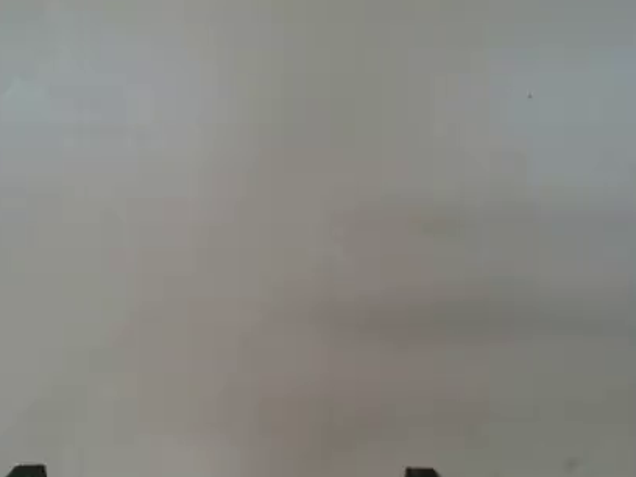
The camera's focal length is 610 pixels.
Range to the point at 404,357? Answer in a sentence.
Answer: The point at 404,357 lies at roughly 63.4 cm from the camera.
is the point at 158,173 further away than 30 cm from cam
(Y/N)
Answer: Y
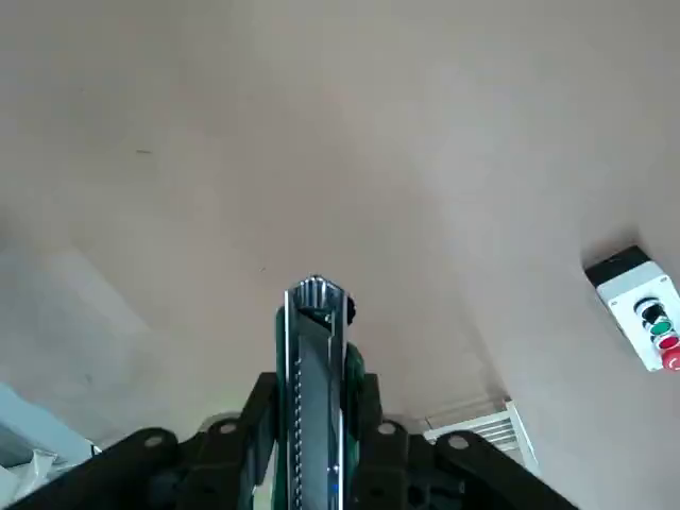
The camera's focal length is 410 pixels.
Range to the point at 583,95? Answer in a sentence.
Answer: The point at 583,95 lies at roughly 42.4 cm from the camera.
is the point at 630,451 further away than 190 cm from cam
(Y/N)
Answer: N
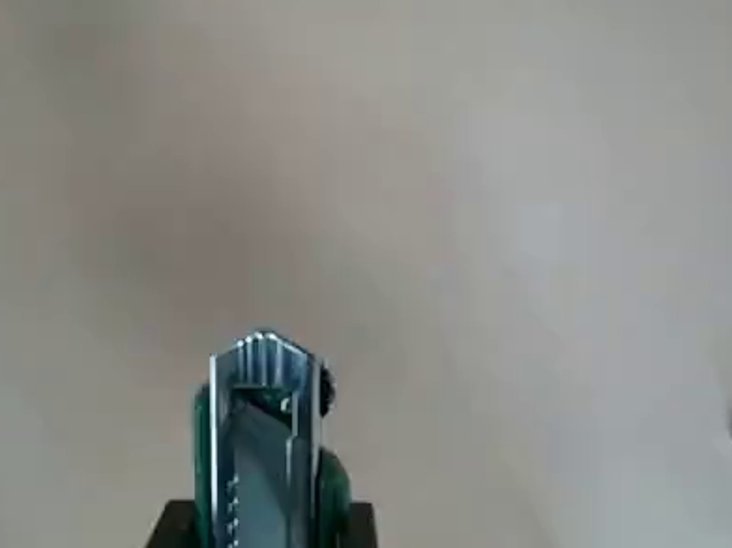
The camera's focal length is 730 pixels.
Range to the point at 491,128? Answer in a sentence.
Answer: The point at 491,128 lies at roughly 43.7 cm from the camera.
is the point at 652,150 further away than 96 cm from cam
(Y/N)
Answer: N
